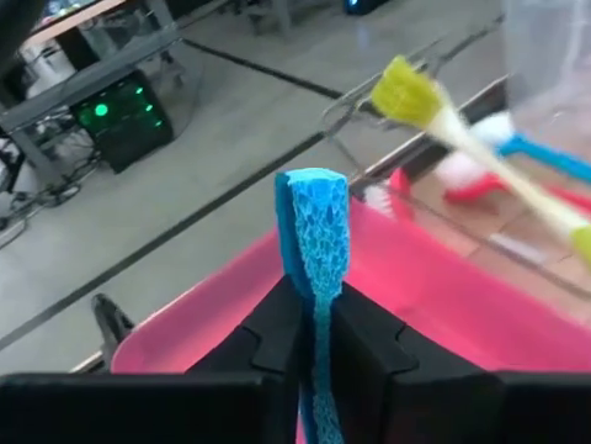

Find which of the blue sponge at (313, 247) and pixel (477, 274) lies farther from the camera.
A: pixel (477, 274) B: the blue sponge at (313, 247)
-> A
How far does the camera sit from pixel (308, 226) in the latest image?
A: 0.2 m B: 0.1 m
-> B
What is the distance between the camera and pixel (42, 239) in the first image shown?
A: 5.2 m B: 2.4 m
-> B
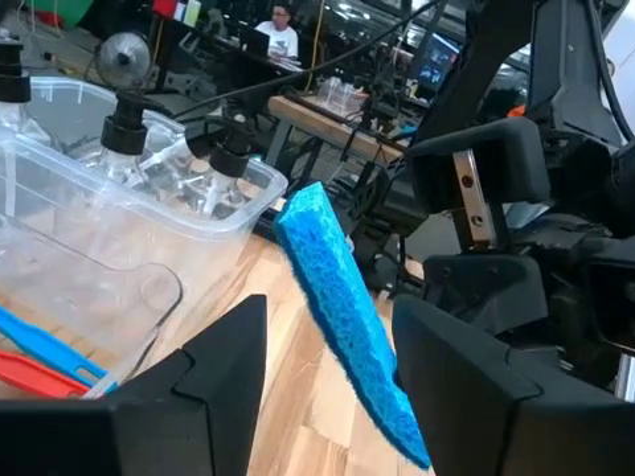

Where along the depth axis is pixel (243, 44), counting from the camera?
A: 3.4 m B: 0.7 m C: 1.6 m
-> A
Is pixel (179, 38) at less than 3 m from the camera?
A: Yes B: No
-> B
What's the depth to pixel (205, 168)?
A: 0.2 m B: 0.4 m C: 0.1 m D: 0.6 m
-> B
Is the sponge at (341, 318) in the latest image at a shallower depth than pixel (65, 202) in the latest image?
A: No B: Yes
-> B
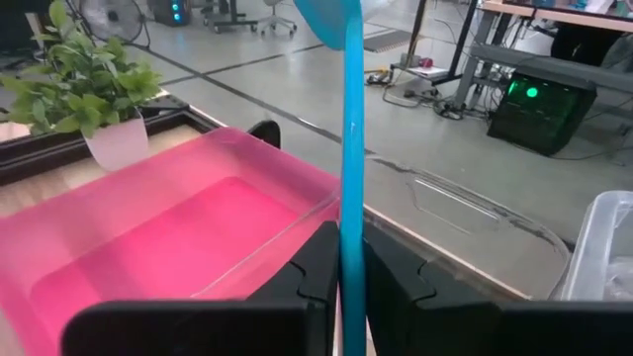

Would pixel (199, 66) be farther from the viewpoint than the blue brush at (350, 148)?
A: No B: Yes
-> B
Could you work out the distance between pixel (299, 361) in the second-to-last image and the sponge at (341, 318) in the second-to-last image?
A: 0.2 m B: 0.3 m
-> B
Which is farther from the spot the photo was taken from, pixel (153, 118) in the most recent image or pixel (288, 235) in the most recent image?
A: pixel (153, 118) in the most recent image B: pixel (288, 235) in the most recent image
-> A
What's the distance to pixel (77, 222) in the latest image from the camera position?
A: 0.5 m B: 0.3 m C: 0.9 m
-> B
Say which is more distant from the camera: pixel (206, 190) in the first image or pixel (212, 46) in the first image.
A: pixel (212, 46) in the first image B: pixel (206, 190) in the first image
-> A
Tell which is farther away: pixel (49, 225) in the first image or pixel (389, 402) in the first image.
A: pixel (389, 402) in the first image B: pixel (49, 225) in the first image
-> B
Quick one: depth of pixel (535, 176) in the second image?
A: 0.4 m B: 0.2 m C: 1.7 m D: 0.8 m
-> B
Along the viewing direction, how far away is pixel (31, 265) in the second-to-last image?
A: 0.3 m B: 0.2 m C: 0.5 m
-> A
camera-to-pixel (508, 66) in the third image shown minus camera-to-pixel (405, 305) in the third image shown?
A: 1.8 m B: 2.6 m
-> B
